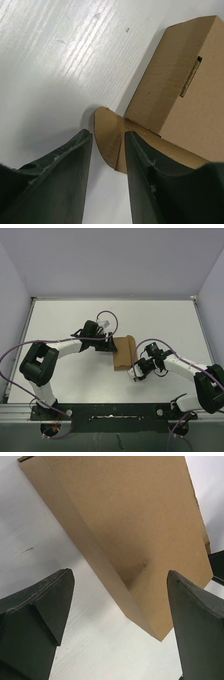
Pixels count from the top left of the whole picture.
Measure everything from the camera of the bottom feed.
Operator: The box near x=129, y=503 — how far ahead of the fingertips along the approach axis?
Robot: 0.030 m
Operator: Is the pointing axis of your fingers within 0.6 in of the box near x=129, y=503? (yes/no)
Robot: no
